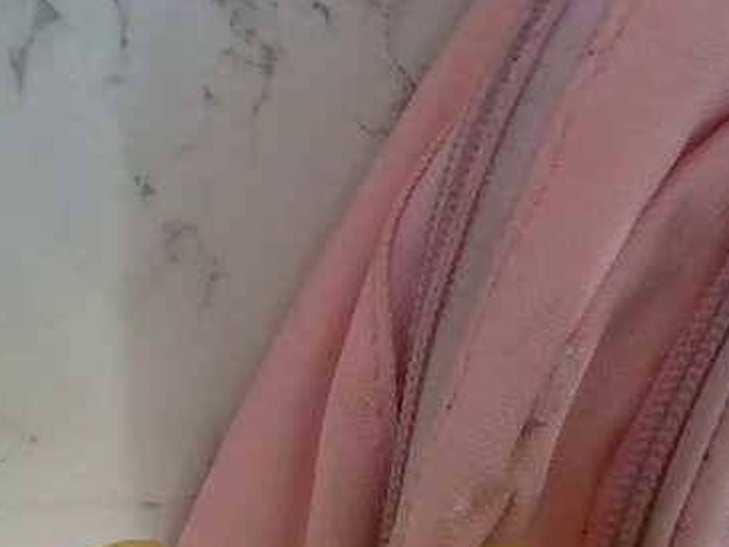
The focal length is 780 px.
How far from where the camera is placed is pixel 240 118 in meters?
0.115

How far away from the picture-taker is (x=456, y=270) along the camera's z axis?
0.104m

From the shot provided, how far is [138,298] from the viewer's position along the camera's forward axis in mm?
108

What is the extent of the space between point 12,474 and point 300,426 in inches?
1.63

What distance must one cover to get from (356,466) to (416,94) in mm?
62

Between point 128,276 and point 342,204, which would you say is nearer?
point 128,276

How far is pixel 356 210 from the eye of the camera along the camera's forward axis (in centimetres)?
12.5

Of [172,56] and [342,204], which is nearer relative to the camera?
[172,56]

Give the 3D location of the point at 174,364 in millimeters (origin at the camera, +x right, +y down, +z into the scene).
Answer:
(-28, 13, 113)

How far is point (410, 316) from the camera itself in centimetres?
10.8

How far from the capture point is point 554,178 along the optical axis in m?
0.107

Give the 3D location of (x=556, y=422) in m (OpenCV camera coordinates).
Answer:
(0.025, 0.020, 0.105)

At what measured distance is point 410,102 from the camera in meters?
0.132

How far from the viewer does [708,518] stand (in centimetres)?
10.9

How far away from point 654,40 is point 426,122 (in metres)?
0.034

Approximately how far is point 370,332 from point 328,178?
2.9cm

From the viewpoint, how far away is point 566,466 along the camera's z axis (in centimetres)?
11.6

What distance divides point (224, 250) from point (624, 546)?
0.236ft

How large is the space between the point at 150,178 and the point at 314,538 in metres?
0.054

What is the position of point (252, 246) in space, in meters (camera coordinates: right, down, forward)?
(-0.017, -0.004, 0.119)
